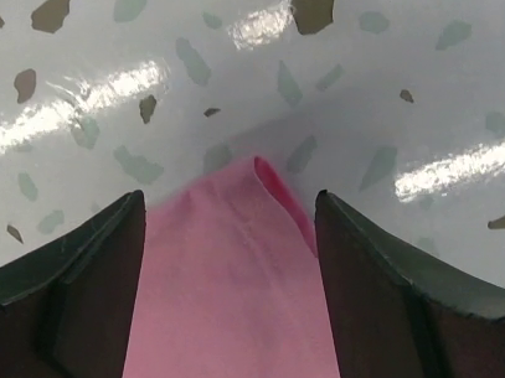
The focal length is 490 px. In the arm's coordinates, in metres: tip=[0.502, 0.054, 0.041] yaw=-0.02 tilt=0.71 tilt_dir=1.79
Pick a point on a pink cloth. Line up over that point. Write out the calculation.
Pink cloth: pixel (232, 358)
Where the gripper would land: (244, 183)
Error right in the image ≈ -0.004 m
Error up in the image ≈ -0.075 m
Image right, in the arm's axes = (cos(yaw), sin(yaw)) = (cos(-0.02), sin(-0.02)) = (1.000, -0.020)
Image up, in the arm's axes = (-sin(yaw), cos(yaw)) = (0.020, 1.000)
Move = error right × image right + error up × image up = -0.004 × (1.000, -0.020) + (-0.075) × (0.020, 1.000) = (-0.005, -0.075) m
New position = tip + move = (0.502, 0.054) + (-0.005, -0.075) = (0.497, -0.021) m
Distance to move = √((-0.005)² + (-0.075)²) = 0.075 m
Lined up before the move (within 0.02 m)? 0.075 ≥ 0.02, so no
